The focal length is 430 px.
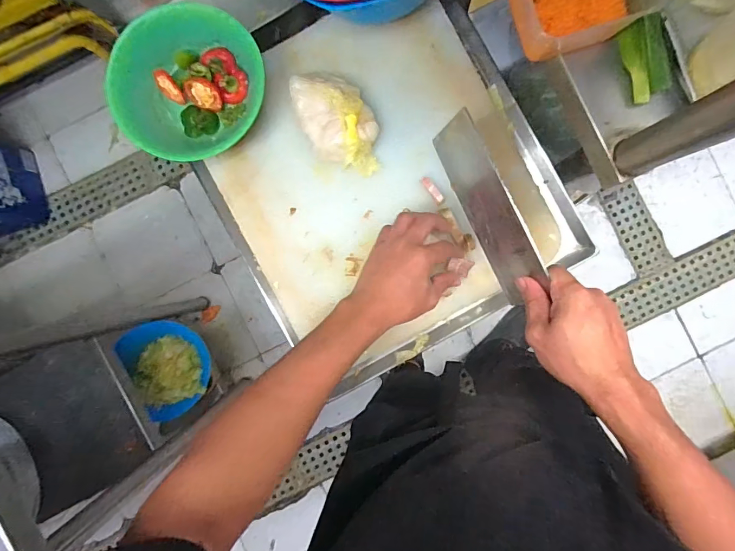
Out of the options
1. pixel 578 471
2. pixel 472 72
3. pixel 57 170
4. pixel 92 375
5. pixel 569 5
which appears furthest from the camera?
pixel 57 170

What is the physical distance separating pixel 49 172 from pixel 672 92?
61.83 inches

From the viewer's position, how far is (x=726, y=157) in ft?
3.95

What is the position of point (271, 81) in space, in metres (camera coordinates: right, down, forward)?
(-0.113, -0.231, 0.505)

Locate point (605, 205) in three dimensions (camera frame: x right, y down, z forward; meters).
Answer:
(0.709, -0.210, 1.245)

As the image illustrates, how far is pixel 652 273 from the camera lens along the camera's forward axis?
124.5 centimetres

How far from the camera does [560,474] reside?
33.8 cm

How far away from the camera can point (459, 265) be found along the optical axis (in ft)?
1.66

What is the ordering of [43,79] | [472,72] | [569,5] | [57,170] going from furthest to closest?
[57,170]
[43,79]
[472,72]
[569,5]

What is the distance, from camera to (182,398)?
3.243 ft

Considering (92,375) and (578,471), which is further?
(92,375)

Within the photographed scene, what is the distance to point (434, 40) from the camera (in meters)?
0.50

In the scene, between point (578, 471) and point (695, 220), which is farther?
point (695, 220)

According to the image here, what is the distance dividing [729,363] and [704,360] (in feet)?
0.23

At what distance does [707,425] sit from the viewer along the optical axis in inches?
48.45

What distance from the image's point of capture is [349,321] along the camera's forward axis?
0.41 m

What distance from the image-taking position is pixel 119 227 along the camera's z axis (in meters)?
1.28

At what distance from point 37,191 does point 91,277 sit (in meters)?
0.32

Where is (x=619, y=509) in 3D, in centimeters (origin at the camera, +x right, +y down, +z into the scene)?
(18.4, 17.0, 31.3)

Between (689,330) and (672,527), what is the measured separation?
1196 millimetres

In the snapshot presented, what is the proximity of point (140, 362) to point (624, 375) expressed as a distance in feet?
3.19

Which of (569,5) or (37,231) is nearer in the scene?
(569,5)

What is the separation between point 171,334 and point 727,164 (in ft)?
5.19
